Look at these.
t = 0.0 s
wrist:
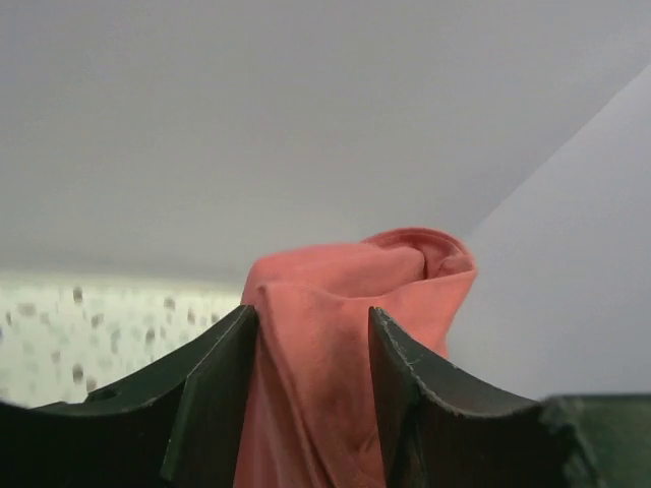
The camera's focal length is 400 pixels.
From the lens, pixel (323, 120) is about 53.8 cm away.
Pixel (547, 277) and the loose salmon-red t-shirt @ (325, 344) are 81.5 cm apart.
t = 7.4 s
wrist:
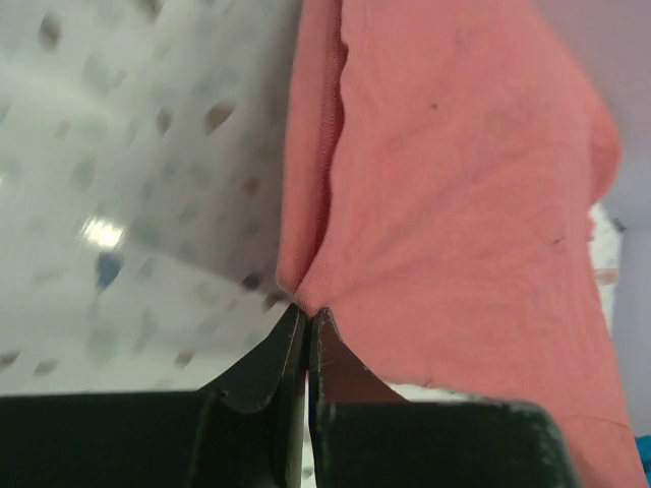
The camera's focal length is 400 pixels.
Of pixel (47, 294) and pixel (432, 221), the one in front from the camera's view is pixel (47, 294).
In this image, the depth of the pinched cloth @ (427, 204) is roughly 33.7 cm.
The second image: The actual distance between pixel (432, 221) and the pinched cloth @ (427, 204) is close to 1.7 cm.
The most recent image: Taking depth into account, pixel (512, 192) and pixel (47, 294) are 39.9 cm apart.
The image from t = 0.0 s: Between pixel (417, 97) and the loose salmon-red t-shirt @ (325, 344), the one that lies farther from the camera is pixel (417, 97).
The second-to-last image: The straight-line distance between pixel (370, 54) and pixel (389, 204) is 29.9 cm.
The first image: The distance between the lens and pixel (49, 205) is 48.5 cm.
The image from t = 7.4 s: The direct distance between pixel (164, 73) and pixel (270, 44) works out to 8.6 cm.
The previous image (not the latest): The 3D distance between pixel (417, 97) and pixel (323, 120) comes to 14.4 cm.
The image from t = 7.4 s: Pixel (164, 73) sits 23.8 cm from the camera.
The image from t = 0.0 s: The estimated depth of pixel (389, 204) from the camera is 73.4 cm.
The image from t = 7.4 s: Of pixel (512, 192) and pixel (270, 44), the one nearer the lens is pixel (270, 44).
